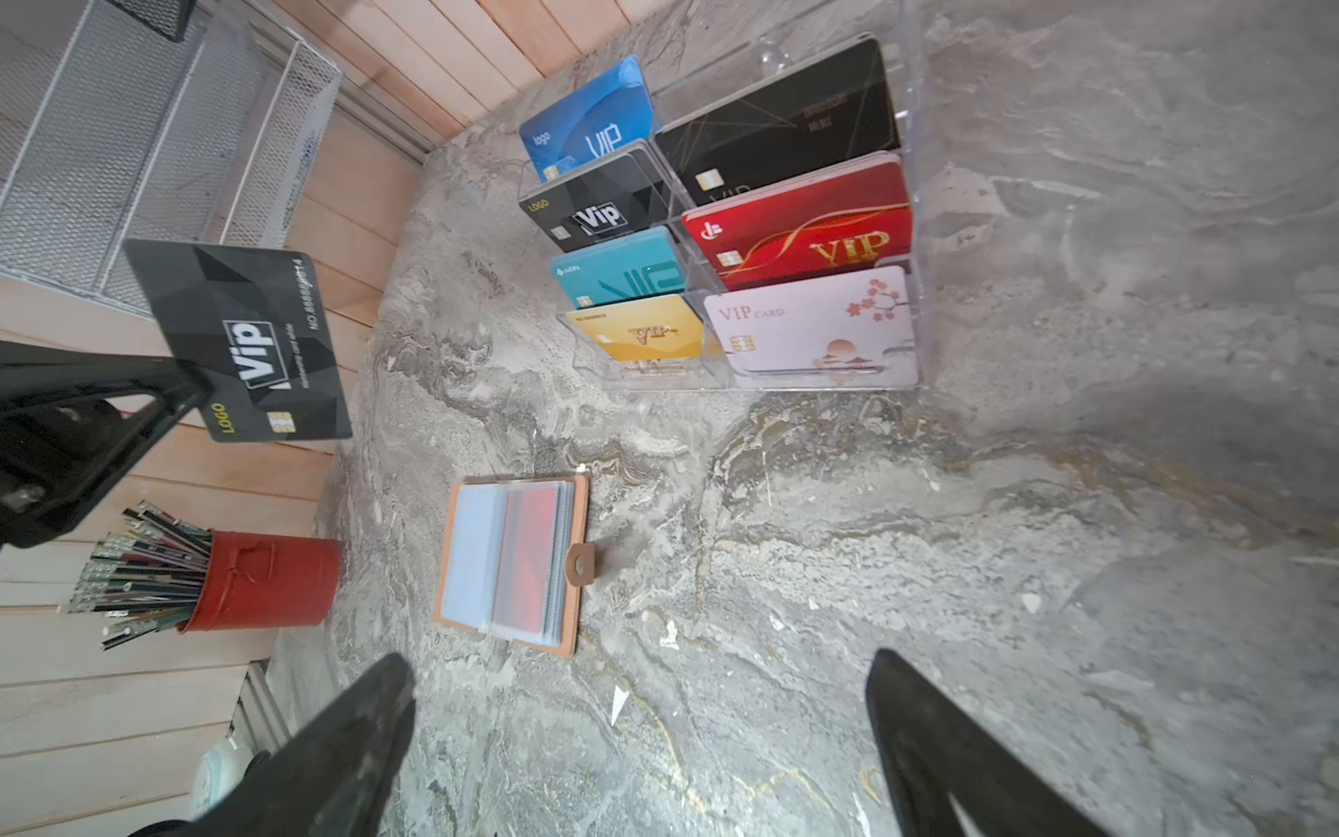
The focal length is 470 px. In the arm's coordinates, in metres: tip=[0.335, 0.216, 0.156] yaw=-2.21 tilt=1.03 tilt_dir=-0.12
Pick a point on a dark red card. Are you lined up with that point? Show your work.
Dark red card: pixel (525, 552)
Where the gripper would land, going straight down: (847, 640)
Error right in the picture ~ -0.198 m
Error up in the picture ~ 0.046 m
Picture right, in the arm's axes = (cos(yaw), sin(yaw)) = (cos(-2.21), sin(-2.21)) = (-0.597, -0.803)
Picture up, in the arm's axes = (-sin(yaw), cos(yaw)) = (0.803, -0.597)
Move = error right * picture right + error up * picture up = -0.198 * (-0.597, -0.803) + 0.046 * (0.803, -0.597) = (0.155, 0.132) m
New position = tip + move = (0.335, 0.216) + (0.155, 0.132) = (0.490, 0.348) m
Length of the move = sqrt(0.155**2 + 0.132**2) = 0.204 m
Lined up (within 0.02 m)? 0.204 >= 0.02, so no
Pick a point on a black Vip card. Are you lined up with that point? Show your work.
Black Vip card: pixel (246, 340)
Where the gripper would land, going straight down: (847, 640)
Error right in the picture ~ -0.149 m
Error up in the picture ~ 0.103 m
Picture right, in the arm's axes = (cos(yaw), sin(yaw)) = (cos(-2.21), sin(-2.21)) = (-0.597, -0.803)
Picture up, in the arm's axes = (-sin(yaw), cos(yaw)) = (0.803, -0.597)
Move = error right * picture right + error up * picture up = -0.149 * (-0.597, -0.803) + 0.103 * (0.803, -0.597) = (0.172, 0.058) m
New position = tip + move = (0.335, 0.216) + (0.172, 0.058) = (0.507, 0.274) m
Length of the move = sqrt(0.172**2 + 0.058**2) = 0.182 m
Lined up (within 0.02 m)? 0.182 >= 0.02, so no
